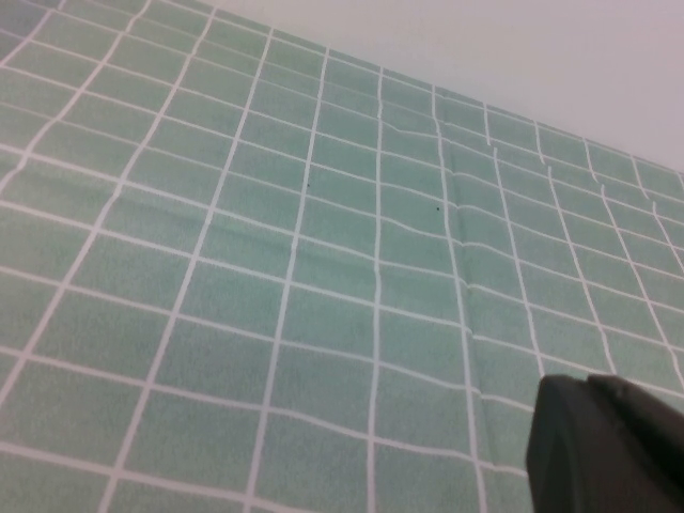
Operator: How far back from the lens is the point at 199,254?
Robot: 37.2 cm
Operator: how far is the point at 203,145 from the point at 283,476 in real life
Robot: 25.5 cm
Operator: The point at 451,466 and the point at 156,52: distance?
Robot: 40.2 cm
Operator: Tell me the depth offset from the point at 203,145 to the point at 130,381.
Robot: -15.9 cm
